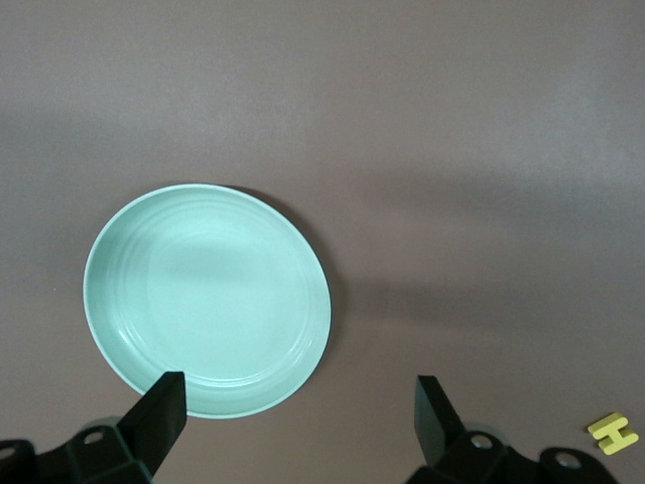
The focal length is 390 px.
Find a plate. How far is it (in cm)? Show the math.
Location: (205, 286)
Edges: (91, 248), (323, 350)
Size in pixels = sqrt((323 - 91)**2 + (350 - 248)**2) = 253 px
Real size ~ 19.8 cm
Depth = focal length * real size / size in pixels = 390 * 19.8 / 253 = 30.5 cm
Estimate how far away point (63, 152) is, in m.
0.31
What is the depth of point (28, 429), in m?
0.38
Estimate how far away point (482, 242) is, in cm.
31.7
